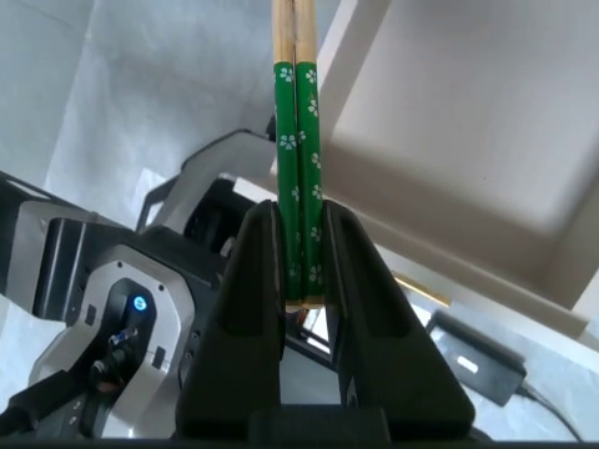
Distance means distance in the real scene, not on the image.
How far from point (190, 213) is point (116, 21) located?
2.159 feet

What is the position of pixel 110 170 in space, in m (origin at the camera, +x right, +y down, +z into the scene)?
(-0.564, -0.162, 1.174)

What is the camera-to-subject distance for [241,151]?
30.30 inches

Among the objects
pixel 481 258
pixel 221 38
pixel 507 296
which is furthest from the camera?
pixel 221 38

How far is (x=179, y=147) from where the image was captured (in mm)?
1080

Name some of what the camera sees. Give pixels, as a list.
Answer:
- chopsticks (295, 137)

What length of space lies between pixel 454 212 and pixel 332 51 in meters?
0.259

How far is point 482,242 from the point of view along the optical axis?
1.784 feet

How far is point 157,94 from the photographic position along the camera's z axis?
106.4 centimetres

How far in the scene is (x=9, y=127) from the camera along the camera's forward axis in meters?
1.022

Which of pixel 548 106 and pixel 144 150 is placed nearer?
pixel 548 106

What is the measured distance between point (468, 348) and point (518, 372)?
98mm

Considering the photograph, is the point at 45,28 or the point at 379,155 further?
the point at 45,28

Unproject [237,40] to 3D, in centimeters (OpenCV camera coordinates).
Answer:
(-14.9, -44.3, 96.7)

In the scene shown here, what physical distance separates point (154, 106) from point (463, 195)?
2.808ft

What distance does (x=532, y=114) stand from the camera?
1.635 ft

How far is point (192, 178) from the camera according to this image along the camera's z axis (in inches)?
30.42

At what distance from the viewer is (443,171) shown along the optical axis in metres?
0.546
